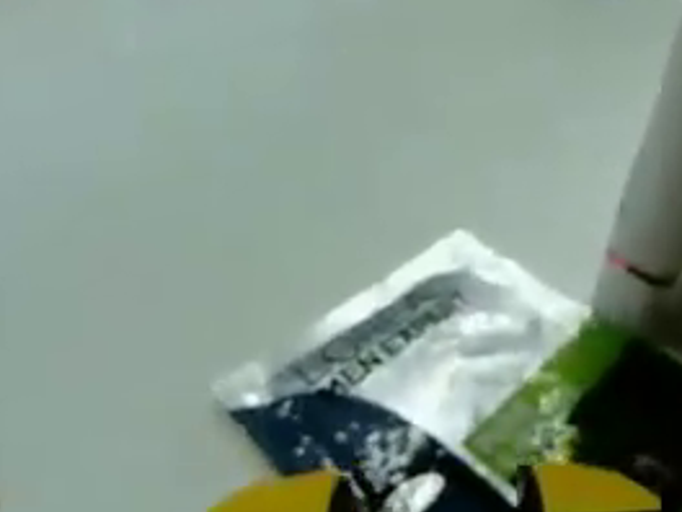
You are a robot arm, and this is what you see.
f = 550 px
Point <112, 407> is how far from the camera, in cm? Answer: 16.1 cm
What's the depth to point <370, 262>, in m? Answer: 0.212 m
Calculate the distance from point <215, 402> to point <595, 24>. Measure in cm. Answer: 52.5 cm
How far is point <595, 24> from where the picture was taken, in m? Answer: 0.489 m
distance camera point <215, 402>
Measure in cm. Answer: 16.5 cm
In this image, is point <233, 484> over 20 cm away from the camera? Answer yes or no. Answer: No
